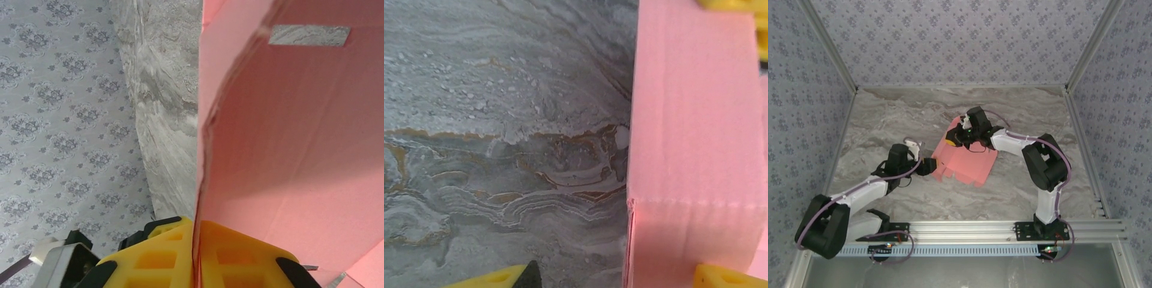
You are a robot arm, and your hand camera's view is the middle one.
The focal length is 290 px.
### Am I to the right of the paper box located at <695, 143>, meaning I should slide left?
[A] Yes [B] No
[B]

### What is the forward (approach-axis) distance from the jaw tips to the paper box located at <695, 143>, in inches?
0.4 inches.

